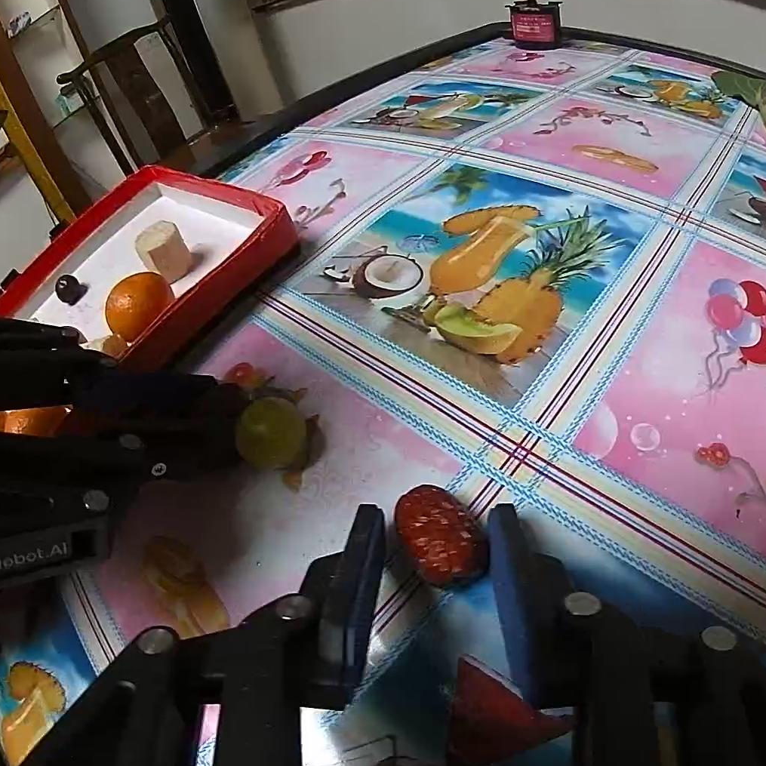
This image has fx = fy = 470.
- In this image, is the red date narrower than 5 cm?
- yep
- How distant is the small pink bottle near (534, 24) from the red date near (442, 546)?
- about 54.6 cm
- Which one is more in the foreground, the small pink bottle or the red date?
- the red date
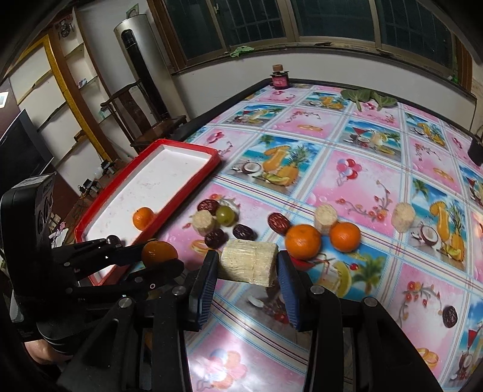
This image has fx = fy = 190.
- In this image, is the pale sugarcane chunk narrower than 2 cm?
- nope
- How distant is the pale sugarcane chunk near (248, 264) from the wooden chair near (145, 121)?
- about 183.8 cm
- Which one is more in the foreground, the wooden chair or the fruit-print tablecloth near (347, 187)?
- the fruit-print tablecloth
